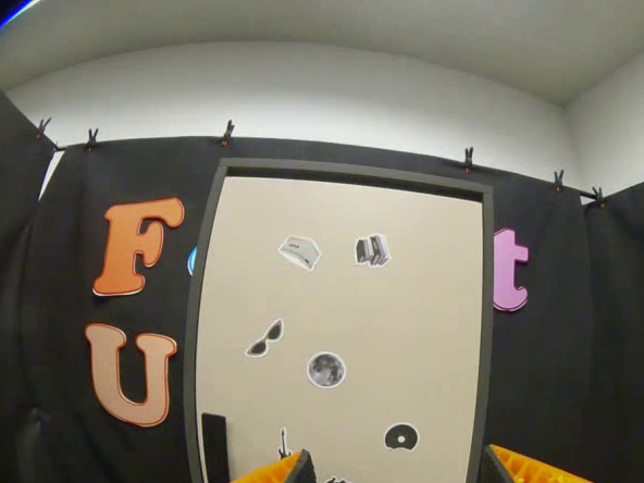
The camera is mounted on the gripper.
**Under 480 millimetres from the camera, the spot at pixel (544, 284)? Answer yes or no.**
no

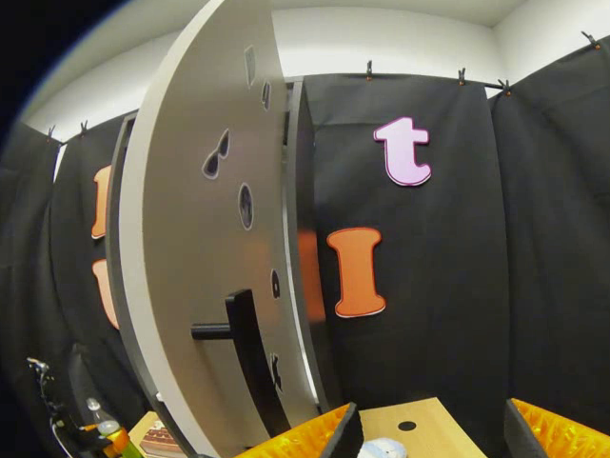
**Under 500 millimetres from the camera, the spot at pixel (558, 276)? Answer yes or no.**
yes

